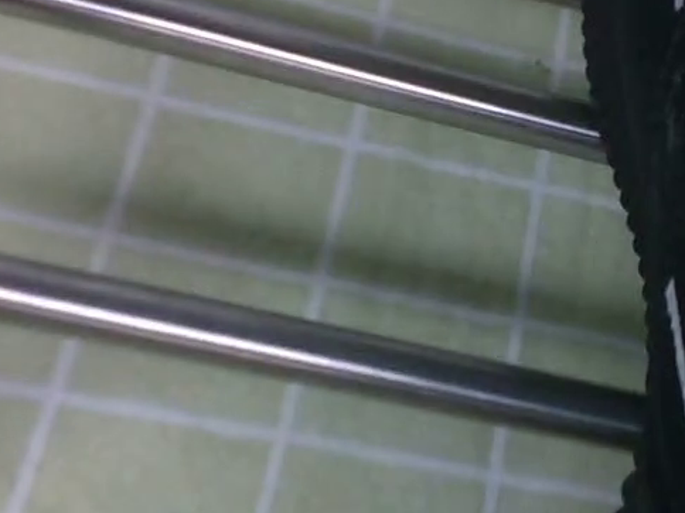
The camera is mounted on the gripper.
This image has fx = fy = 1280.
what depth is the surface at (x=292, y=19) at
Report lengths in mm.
349 mm or so.
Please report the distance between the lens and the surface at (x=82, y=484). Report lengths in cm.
Around 28.1 cm.
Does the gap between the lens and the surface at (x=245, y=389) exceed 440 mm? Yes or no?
no
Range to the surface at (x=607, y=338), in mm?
I'd estimate 309 mm.
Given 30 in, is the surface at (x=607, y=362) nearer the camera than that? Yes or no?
yes
